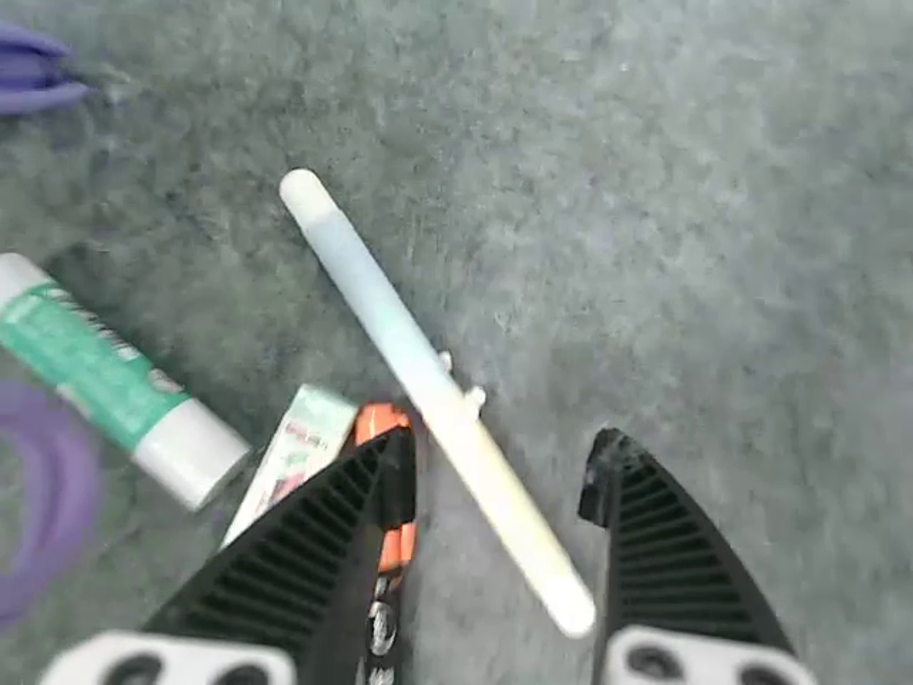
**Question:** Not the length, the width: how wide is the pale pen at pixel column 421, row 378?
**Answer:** Around 1.2 cm

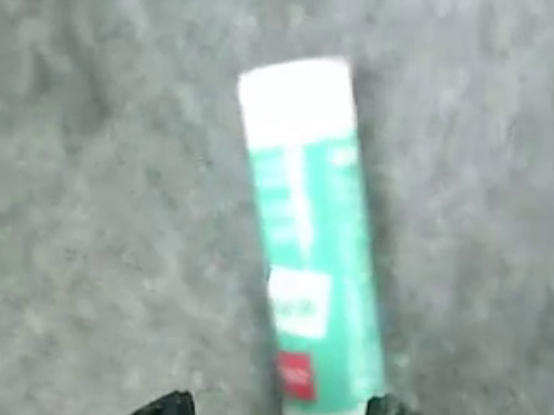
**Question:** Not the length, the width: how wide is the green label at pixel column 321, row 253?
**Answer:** Around 1.9 cm

